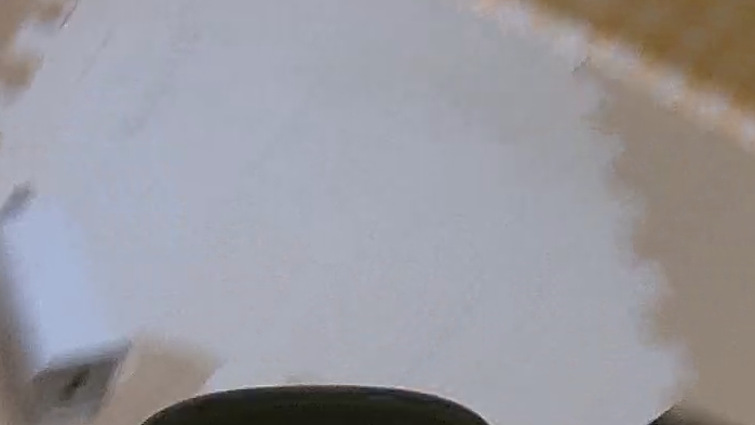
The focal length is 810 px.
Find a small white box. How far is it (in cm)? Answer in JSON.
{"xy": [57, 344], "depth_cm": 18.4}
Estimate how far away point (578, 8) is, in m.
0.450
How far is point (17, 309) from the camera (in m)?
0.188
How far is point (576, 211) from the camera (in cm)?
36.1
